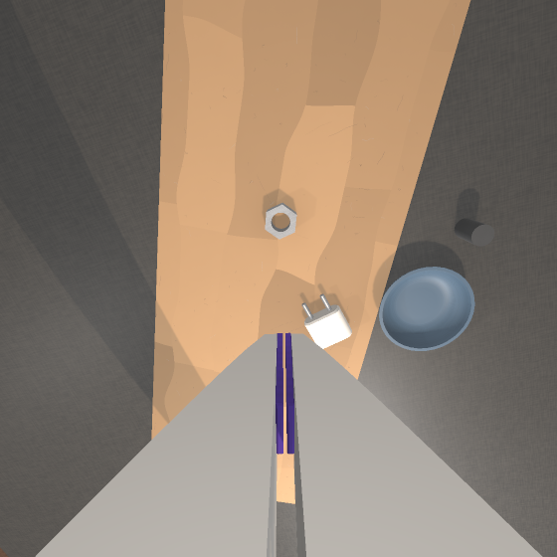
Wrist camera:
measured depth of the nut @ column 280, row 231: 279 millimeters.
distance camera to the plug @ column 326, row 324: 302 millimeters.
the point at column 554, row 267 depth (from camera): 295 millimeters.
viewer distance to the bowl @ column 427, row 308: 308 millimeters.
